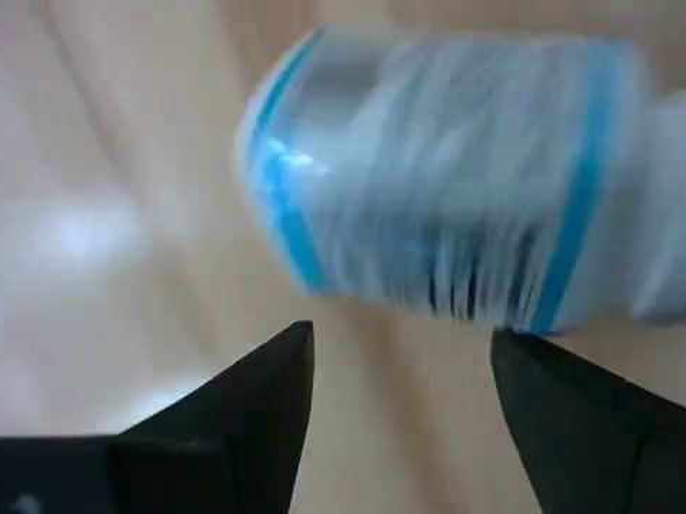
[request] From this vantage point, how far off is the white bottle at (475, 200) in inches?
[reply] roughly 3.0 inches
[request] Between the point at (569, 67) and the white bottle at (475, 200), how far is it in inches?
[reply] roughly 1.1 inches
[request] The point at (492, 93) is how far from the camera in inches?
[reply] roughly 3.0 inches
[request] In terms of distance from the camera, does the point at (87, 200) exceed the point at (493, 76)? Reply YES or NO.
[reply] YES
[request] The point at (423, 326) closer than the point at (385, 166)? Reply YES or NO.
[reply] NO
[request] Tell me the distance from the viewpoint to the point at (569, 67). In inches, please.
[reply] roughly 3.0 inches
